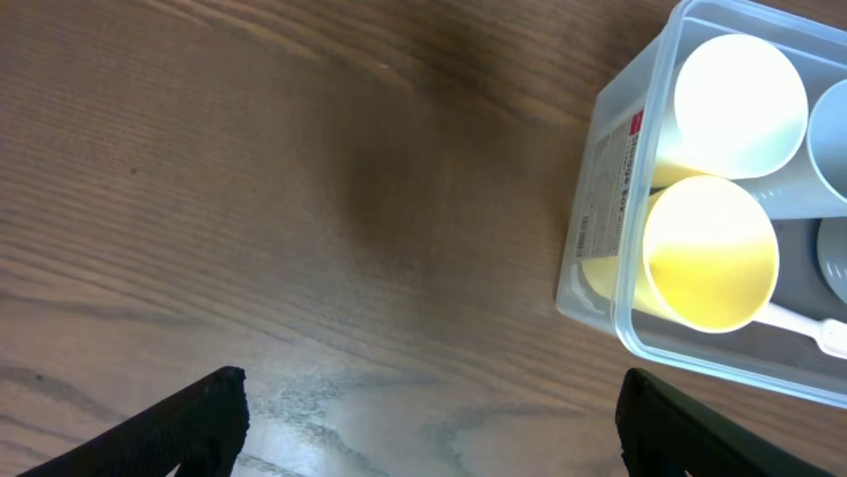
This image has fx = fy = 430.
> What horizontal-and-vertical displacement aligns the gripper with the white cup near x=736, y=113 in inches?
Adjust 6.4 inches right and 1.3 inches up.
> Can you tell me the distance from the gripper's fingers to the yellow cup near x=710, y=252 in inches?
The fingertips are 8.6 inches from the yellow cup near x=710, y=252.
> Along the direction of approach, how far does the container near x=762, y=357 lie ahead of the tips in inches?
Around 6.7 inches forward.
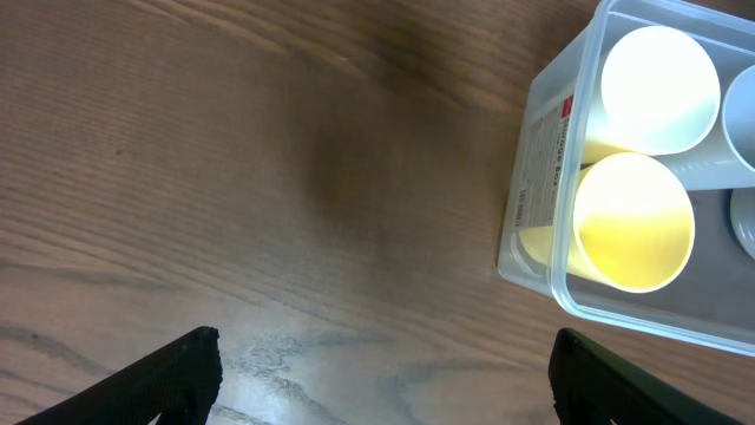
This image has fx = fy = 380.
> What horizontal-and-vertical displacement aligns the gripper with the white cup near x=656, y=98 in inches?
Adjust 6.4 inches right and 1.4 inches up.
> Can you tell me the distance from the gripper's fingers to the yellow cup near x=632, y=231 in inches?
The fingertips are 8.5 inches from the yellow cup near x=632, y=231.
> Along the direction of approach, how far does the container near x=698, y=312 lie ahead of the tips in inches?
Around 6.8 inches forward.
